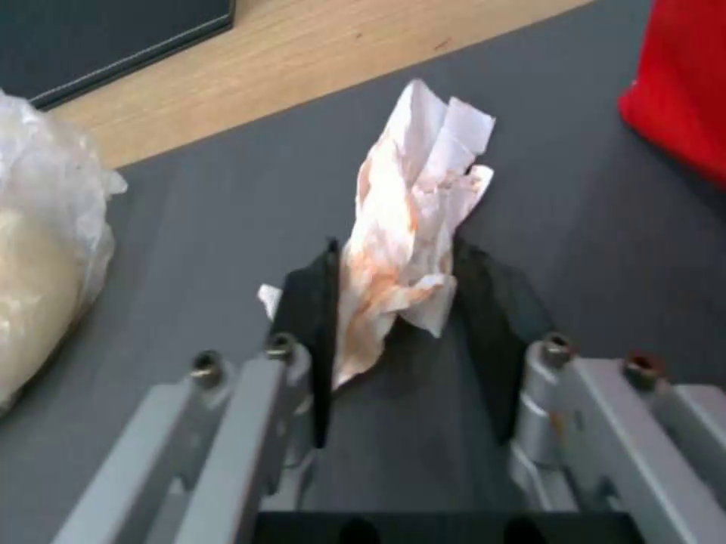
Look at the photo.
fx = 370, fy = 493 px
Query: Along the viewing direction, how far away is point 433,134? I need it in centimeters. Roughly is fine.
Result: Point 433,134 sits 14 cm from the camera.
